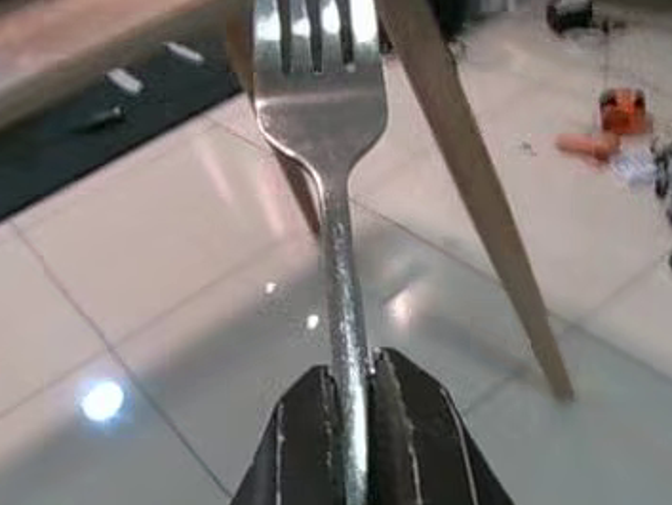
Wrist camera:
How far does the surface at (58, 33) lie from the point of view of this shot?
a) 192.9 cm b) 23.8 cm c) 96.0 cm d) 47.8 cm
d

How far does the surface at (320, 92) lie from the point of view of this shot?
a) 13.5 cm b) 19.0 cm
a

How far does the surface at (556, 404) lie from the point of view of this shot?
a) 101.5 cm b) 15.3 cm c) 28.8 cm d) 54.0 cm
a

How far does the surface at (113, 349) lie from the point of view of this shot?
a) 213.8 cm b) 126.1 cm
b

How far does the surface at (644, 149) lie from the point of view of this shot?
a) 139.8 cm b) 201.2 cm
a

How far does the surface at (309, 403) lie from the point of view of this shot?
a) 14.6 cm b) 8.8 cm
b

